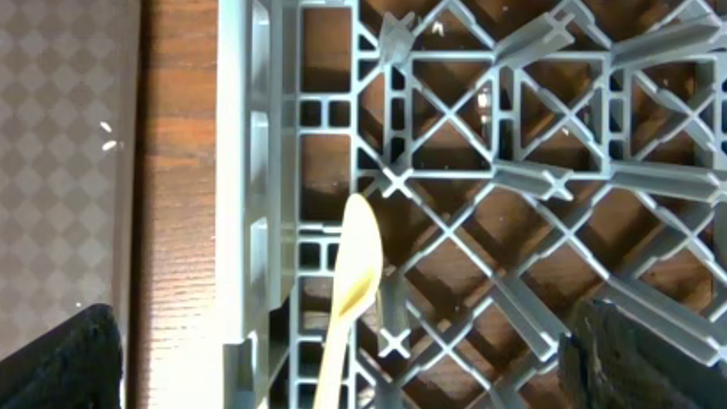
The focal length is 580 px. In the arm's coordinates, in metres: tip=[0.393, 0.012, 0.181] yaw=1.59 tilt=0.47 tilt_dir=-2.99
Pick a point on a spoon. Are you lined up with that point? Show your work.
Spoon: at (360, 240)
Spot straight below the gripper: (357, 235)
Error right in the picture ≈ 0.001 m
Error up in the picture ≈ -0.002 m
Picture right, in the arm's axes = (cos(yaw), sin(yaw)) = (cos(1.59), sin(1.59)) = (-0.019, 1.000)
Picture up, in the arm's axes = (-sin(yaw), cos(yaw)) = (-1.000, -0.019)
Move = error right × picture right + error up × picture up = 0.001 × (-0.019, 1.000) + (-0.002) × (-1.000, -0.019) = (0.002, 0.001) m
Goal = tip + move = (0.393, 0.012) + (0.002, 0.001) = (0.395, 0.013) m
Length of the move = √(0.002² + 0.001²) = 0.002 m
Lined up (within 0.02 m)? 0.002 < 0.02, so yes
